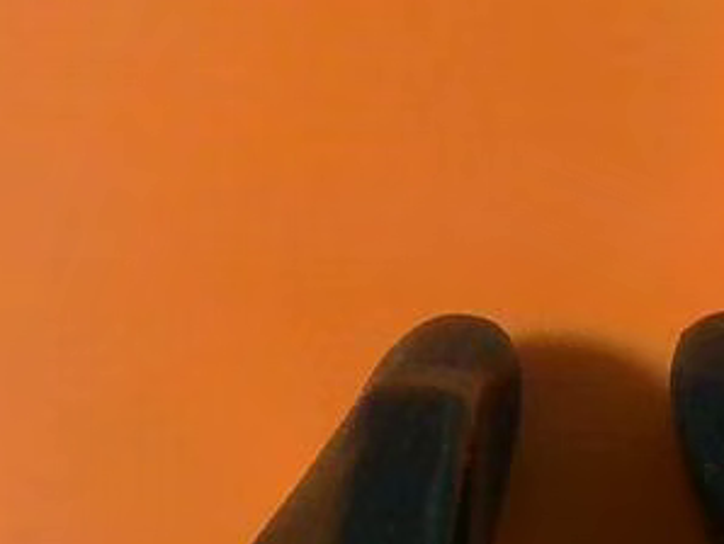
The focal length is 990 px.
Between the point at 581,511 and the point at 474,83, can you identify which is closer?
the point at 581,511

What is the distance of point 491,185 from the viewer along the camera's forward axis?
11.6 cm

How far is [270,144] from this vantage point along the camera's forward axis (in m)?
0.12

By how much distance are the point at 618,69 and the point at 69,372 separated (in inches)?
2.86

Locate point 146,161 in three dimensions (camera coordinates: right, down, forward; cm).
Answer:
(-2.5, -1.3, 12.2)

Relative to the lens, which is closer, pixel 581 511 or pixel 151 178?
pixel 581 511

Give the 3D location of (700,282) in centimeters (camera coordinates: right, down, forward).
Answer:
(3.8, 0.1, 10.7)

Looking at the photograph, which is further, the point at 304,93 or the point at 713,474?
the point at 304,93

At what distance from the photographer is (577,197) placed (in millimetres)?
114

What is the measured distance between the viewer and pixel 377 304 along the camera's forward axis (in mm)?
112

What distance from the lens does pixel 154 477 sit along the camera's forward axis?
0.348 feet

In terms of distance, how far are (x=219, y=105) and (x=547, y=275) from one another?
0.148 feet

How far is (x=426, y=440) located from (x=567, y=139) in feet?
0.18

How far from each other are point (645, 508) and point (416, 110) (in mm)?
54

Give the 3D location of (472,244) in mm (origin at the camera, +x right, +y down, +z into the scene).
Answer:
(13, -3, 113)

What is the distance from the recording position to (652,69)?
119 millimetres

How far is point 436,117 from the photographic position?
0.12 m

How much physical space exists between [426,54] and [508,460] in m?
0.05

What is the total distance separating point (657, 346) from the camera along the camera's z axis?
0.10 metres

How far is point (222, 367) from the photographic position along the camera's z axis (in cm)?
11.0
